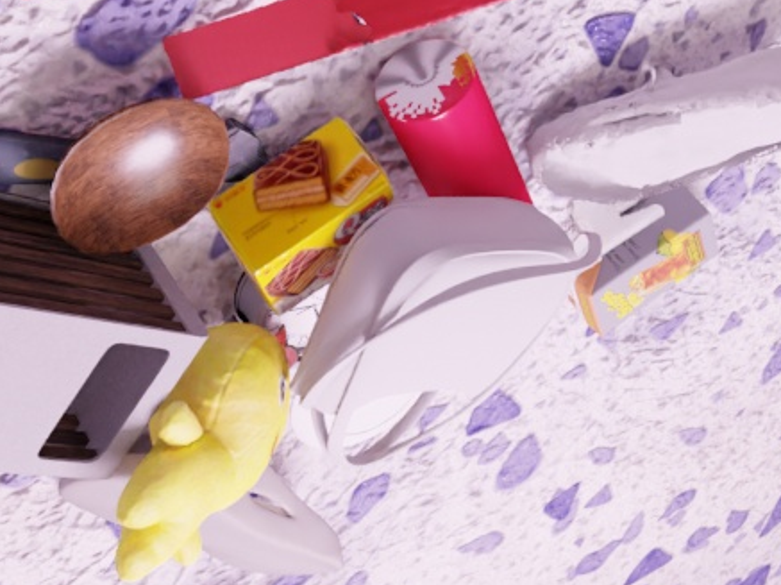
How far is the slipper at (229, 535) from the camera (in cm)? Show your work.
Opposite edges: (59, 483), (341, 564)
Actual size across the view ≈ 21.4 cm
Apparent size = sqrt((341 - 59)^2 + (564 - 483)^2) = 293 px
Focal length ≈ 1640 px
Distance from the camera = focal length * actual size / apparent size = 1640 * 21.4 / 293 = 119.8 cm
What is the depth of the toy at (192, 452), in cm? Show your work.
Opposite edges: (278, 339), (119, 577)
Actual size across the view ≈ 18.3 cm
Apparent size = sqrt((278 - 119)^2 + (577 - 339)^2) = 286 px
Distance from the camera = focal length * actual size / apparent size = 1640 * 18.3 / 286 = 104.9 cm
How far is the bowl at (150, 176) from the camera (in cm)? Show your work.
Opposite edges: (53, 221), (226, 124)
Actual size across the view ≈ 11.6 cm
Apparent size = sqrt((226 - 53)^2 + (221 - 124)^2) = 198 px
Distance from the camera = focal length * actual size / apparent size = 1640 * 11.6 / 198 = 96.1 cm
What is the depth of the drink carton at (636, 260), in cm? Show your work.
Opposite edges: (704, 205), (586, 323)
Actual size across the view ≈ 13.6 cm
Apparent size = sqrt((704 - 586)^2 + (323 - 205)^2) = 167 px
Distance from the camera = focal length * actual size / apparent size = 1640 * 13.6 / 167 = 133.6 cm
